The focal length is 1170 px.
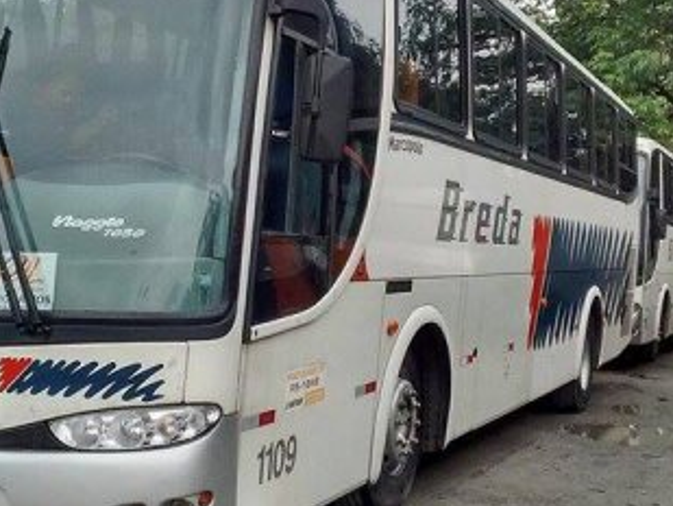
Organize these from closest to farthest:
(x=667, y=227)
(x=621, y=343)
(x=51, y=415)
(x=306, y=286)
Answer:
1. (x=51, y=415)
2. (x=306, y=286)
3. (x=621, y=343)
4. (x=667, y=227)

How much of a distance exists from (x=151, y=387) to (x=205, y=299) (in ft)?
1.16

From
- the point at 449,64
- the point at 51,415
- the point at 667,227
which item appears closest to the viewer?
the point at 51,415

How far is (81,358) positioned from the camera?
13.3ft

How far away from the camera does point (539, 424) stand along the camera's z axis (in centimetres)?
985

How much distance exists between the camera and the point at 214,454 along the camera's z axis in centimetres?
408

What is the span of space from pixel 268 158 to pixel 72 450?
4.17 ft

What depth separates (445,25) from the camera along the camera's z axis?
6.56 m

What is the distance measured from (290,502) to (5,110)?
6.23ft

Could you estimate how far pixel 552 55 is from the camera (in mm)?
9065

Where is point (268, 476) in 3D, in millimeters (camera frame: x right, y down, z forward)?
(-259, 855, 4518)

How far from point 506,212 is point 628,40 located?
39.2 feet

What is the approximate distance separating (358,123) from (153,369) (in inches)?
67.5

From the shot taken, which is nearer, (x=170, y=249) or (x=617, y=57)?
(x=170, y=249)

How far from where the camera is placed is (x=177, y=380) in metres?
4.05

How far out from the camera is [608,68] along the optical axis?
18642 millimetres

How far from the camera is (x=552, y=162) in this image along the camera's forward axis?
8920 mm

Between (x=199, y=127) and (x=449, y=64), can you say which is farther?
(x=449, y=64)

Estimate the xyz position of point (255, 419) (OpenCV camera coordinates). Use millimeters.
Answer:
(-299, 616, 4355)

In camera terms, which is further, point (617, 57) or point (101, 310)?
point (617, 57)

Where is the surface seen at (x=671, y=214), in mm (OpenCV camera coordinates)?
(4915, -561, 17149)

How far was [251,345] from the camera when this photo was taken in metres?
4.28

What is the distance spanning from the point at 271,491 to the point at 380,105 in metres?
1.93
